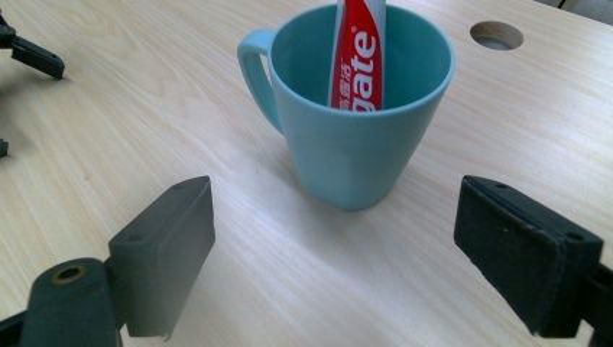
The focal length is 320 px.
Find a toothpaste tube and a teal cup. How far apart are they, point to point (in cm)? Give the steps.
Toothpaste tube: at (356, 75), depth ≈ 14.7 cm
Teal cup: at (352, 148), depth ≈ 14.7 cm
Gap across the image ≈ 3.4 cm
Depth gap = 14.7 - 14.7 = 0.0 cm
Straight-line distance = √(gap across the image² + depth gap²) = √(3.4² + 0.0²) = 3.4 cm
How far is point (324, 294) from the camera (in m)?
0.185
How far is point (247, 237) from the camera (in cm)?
20.7
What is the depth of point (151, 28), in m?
0.354
